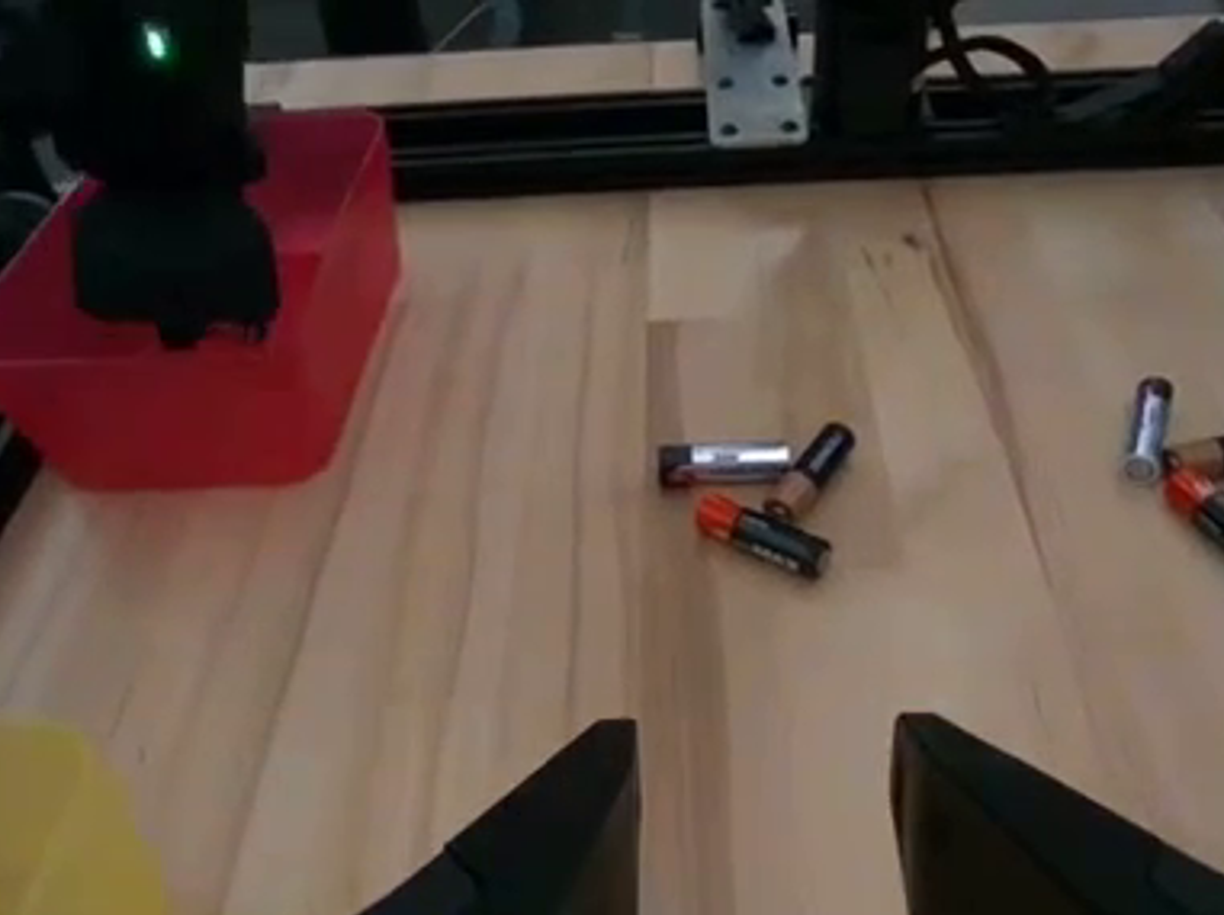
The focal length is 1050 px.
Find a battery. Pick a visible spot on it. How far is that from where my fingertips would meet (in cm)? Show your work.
Where the fingertips would meet: at (777, 769), depth ≈ 11.0 cm
Battery: at (750, 531), depth ≈ 36.3 cm
Ahead = object depth − fingertip depth = 36.3 − 11.0 = 25.3 cm
Right of the fingertips ≈ 1.4 cm
Down from the fingertips ≈ -3.9 cm
Total distance = √(ahead² + right² + down²) = √(25.3² + 1.4² + (-3.9)²) = 25.6 cm
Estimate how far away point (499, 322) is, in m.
0.47
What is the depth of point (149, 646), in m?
0.36
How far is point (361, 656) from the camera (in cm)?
34.9
